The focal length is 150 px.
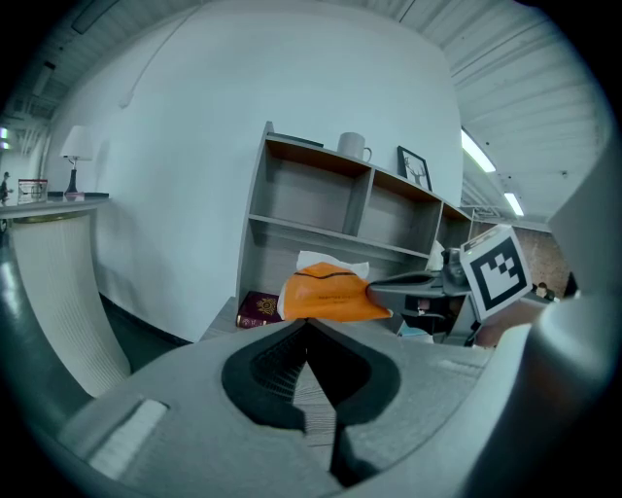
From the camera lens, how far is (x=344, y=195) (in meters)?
0.505

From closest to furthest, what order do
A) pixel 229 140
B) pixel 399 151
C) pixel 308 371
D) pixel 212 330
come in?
pixel 308 371 < pixel 212 330 < pixel 229 140 < pixel 399 151

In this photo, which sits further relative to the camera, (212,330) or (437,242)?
(437,242)

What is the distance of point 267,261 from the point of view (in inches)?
20.60

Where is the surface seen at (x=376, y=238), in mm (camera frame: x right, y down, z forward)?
(264, -34, 549)

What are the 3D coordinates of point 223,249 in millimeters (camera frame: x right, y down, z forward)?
(-319, 8, 495)

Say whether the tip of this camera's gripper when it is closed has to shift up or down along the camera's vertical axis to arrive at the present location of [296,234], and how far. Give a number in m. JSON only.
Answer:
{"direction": "up", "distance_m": 0.097}

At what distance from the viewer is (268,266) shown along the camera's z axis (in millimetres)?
528

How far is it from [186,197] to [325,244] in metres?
0.559

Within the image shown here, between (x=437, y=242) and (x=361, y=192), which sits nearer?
(x=361, y=192)

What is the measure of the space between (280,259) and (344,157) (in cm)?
39.1

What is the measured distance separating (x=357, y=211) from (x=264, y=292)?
0.445m

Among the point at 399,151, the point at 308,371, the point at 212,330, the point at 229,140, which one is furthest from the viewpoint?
the point at 399,151

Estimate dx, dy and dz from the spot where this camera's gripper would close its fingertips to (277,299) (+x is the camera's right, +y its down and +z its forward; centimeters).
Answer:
(-13.1, 14.3, 42.2)

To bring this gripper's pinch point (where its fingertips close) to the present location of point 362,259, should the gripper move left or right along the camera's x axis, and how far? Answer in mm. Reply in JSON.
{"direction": "right", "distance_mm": 202}

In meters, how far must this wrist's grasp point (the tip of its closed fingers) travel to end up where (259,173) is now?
0.390

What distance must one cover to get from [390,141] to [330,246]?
1.642 ft

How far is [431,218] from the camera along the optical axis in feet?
1.488

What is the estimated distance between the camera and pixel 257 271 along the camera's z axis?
1.728ft

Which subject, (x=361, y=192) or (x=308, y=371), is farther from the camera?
(x=361, y=192)

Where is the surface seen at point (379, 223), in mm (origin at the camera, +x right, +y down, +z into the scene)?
(272, -94, 537)

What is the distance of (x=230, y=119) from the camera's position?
1.324 ft

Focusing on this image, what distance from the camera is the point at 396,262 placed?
57.5cm

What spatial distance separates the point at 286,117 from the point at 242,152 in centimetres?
20.5

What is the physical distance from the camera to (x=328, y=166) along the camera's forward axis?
0.445 m

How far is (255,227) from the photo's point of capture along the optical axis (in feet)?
1.462

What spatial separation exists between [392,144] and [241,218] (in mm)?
659
